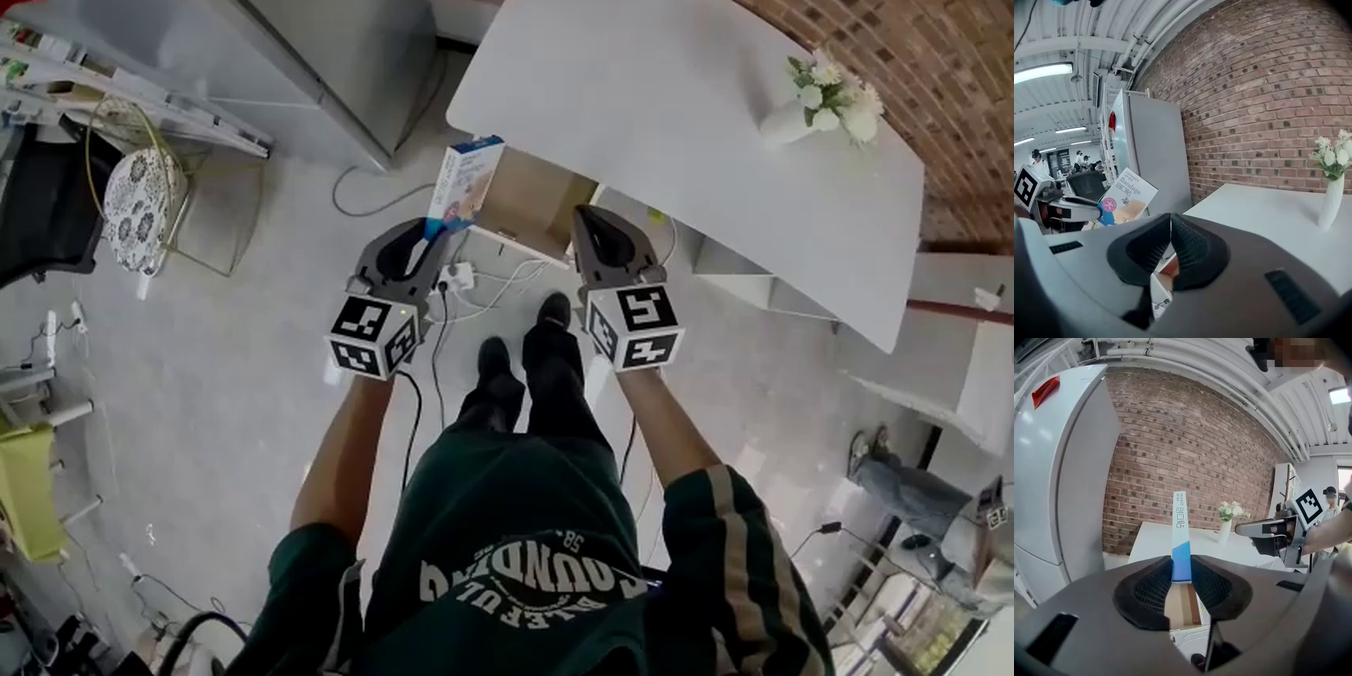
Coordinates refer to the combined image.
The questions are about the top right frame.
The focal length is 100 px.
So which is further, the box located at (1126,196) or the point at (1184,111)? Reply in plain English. It's the point at (1184,111).
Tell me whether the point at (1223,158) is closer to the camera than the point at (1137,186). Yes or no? no
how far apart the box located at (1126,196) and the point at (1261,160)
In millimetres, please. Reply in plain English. 765 mm or so.
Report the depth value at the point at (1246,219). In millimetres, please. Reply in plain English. Maybe 384 mm.
